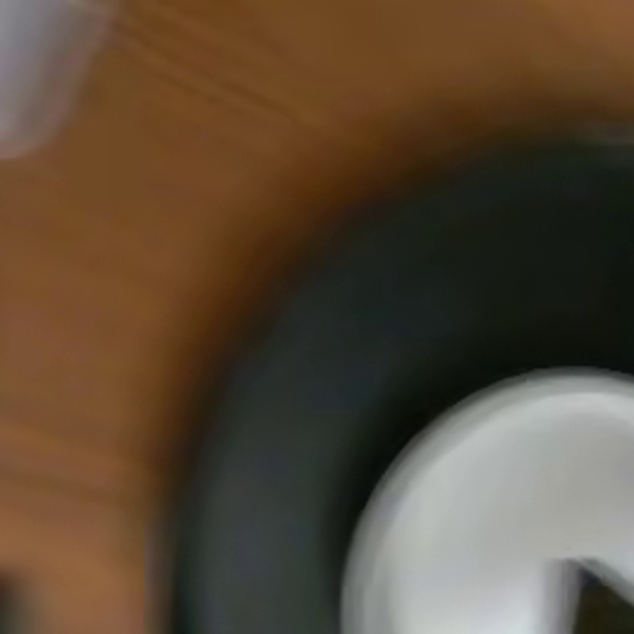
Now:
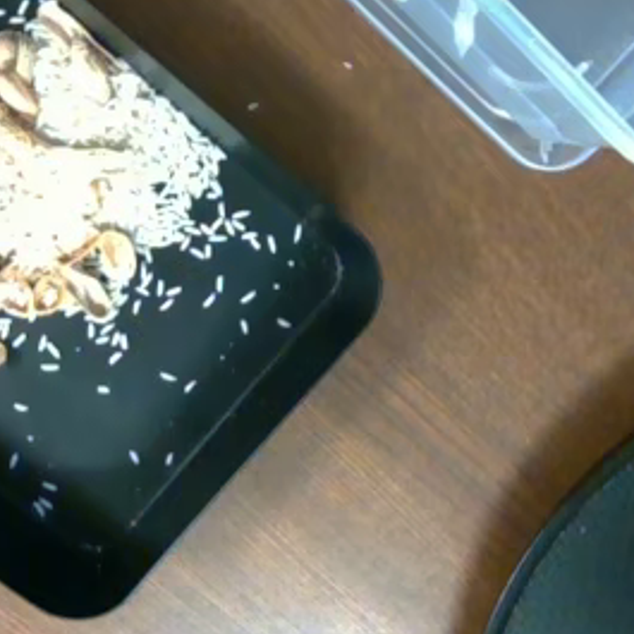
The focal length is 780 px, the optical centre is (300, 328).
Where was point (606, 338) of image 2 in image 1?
[163, 286]
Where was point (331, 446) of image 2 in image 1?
out of view
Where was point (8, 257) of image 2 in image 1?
out of view
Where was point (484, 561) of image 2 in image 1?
[149, 566]
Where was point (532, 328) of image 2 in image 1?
[79, 307]
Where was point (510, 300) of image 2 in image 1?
[42, 287]
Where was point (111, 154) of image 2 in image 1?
out of view
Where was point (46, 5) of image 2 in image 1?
out of view
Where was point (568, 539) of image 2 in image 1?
[223, 507]
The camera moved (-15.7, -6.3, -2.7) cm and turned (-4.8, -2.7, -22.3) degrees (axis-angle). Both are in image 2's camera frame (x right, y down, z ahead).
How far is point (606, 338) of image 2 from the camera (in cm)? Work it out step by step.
Same point in image 1: (163, 286)
Lens distortion: small
Without the rotation = (163, 286) rotated by (4.8, 2.7, 22.3) degrees = (237, 180)
Shift in x = 237 - 606 = -369 px
Pixels from centre = 237 - 300 = -63 px
Depth = (focal length * move right - pixels from centre * move ahead) / shift = (780 * (-15.7) - (-63) * (-2.7)) / (-369) = (-12246 - 170.1) / (-369) = -12416.1 / (-369) = 33.6 cm
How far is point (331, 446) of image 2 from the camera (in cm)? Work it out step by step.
Same point in image 1: out of view, so can't triangulate
Depth by eye: about 33.6 cm
